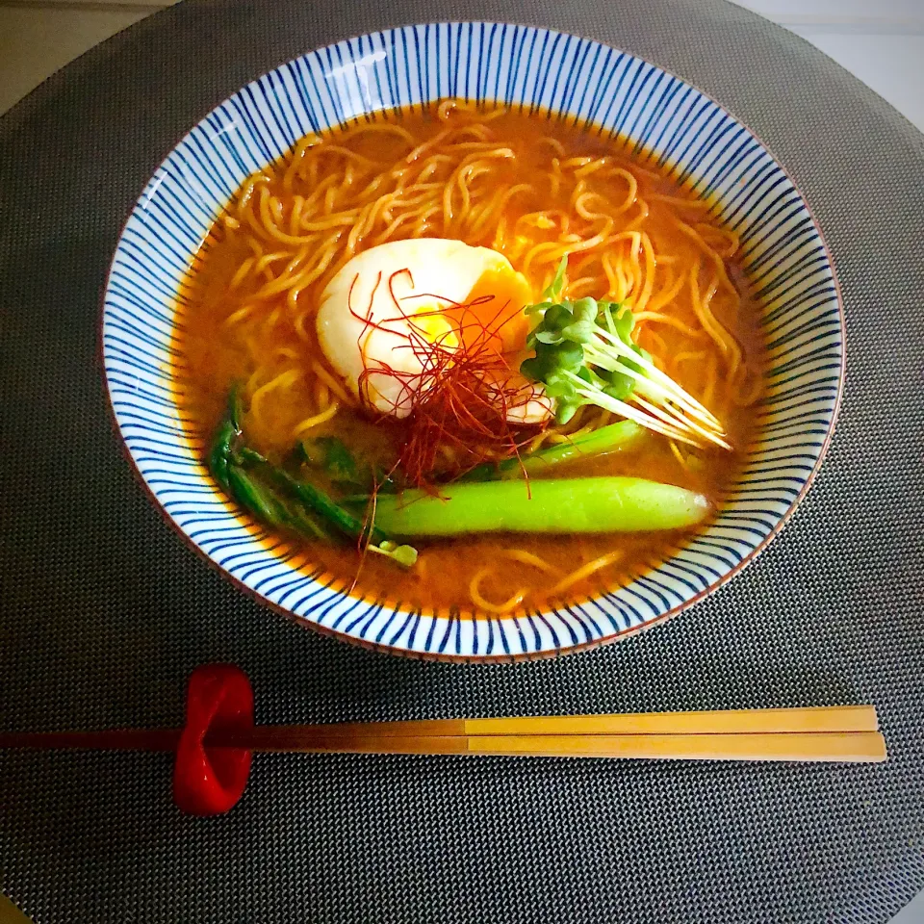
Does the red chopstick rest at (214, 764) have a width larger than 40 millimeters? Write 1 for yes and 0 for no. 0
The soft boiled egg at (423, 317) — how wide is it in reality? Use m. About 0.050 meters
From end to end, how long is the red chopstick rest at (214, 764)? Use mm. About 38 millimeters
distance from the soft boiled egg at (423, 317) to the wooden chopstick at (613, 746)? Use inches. About 5.1 inches
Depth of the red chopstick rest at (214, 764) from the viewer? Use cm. About 28.0 centimeters
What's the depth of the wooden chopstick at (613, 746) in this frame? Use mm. About 282 millimeters
